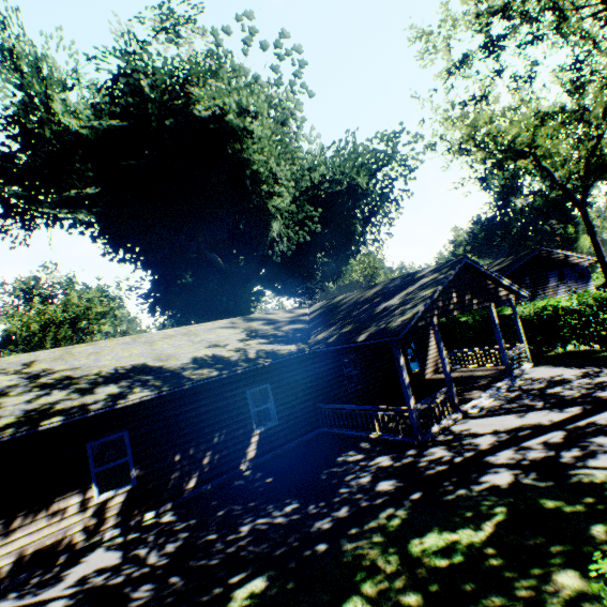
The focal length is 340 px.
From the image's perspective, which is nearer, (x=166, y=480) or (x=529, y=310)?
(x=166, y=480)

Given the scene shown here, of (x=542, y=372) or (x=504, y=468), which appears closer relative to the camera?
(x=504, y=468)

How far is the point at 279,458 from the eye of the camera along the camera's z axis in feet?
41.8

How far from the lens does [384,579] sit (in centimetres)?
578

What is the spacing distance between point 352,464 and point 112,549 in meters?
6.72

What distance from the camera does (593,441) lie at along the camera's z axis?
8.36 m

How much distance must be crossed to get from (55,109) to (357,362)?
781 inches

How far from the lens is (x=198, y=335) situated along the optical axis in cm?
1563

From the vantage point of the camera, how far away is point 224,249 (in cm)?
2917

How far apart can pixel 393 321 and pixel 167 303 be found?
81.7 ft

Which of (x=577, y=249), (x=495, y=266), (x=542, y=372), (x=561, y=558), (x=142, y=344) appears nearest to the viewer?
(x=561, y=558)

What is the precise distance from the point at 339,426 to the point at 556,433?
25.2ft

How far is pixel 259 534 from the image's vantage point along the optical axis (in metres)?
8.11

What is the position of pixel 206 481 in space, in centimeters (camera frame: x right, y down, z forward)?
(-316, 582, 1153)

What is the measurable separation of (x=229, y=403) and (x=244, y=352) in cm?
187

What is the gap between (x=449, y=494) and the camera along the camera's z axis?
7.74 metres

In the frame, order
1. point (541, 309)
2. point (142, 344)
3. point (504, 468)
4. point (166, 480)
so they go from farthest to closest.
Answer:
point (541, 309) > point (142, 344) > point (166, 480) > point (504, 468)

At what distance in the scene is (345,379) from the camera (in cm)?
1597

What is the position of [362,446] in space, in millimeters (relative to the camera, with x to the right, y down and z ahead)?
(2062, 4951, 11873)

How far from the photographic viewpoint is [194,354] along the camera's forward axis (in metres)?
13.1

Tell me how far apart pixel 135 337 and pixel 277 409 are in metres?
7.16

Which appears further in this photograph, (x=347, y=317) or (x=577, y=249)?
(x=577, y=249)

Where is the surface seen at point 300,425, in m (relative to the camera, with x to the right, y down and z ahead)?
(-0.10, 4.95, 14.05)
